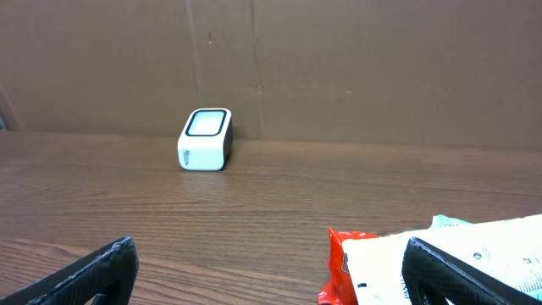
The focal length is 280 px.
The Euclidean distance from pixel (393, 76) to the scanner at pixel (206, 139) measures 0.39 meters.
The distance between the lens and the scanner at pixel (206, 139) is 0.52 meters.
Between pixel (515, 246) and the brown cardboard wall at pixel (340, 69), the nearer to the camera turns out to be pixel (515, 246).
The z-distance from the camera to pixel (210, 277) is 0.31 meters.
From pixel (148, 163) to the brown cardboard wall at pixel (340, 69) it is 0.44 meters.
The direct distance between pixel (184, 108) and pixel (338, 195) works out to 0.44 meters.
